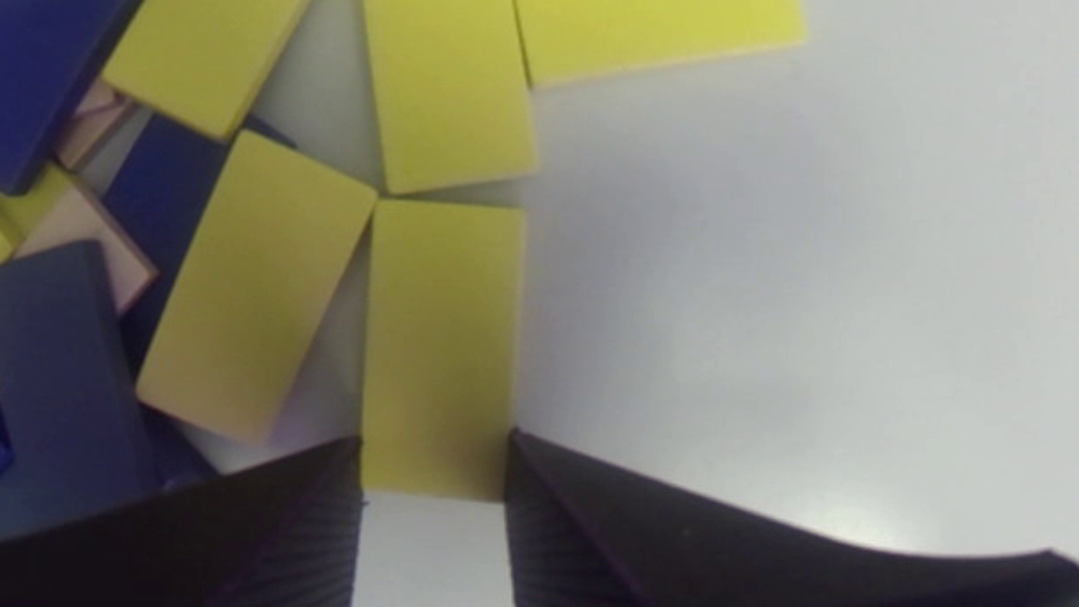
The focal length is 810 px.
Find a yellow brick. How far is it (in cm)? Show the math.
Position in the image: (289, 209)
Edges: (184, 262), (320, 321)
Apparent span = √((320 − 184)² + (321 − 262)²) = 148 px
True span ≈ 2.1 cm
Depth = focal length × true span ÷ apparent span = 810 × 2.1 ÷ 148 = 11.5 cm
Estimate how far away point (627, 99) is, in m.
0.114
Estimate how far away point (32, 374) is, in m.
0.105
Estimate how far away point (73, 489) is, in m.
0.105
